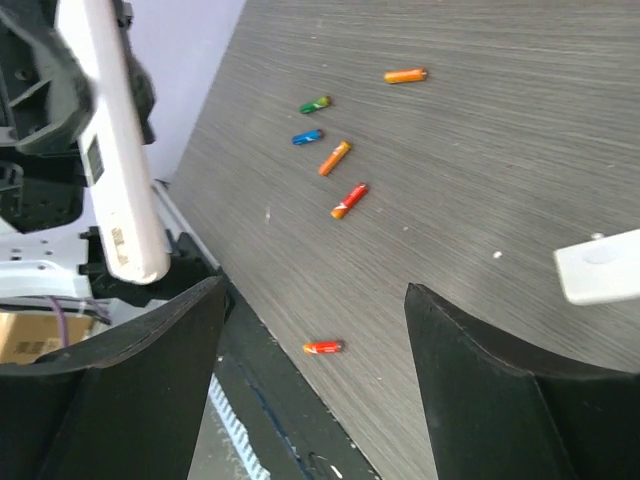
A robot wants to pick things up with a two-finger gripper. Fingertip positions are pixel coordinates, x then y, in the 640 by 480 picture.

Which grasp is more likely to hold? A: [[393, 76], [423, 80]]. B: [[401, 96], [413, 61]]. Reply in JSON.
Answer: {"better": "B", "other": "too_narrow"}

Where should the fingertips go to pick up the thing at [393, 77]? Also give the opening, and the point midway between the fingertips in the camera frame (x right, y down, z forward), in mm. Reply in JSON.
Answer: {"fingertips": [[402, 94], [411, 63]], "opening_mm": 30, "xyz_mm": [78, -147, 355]}

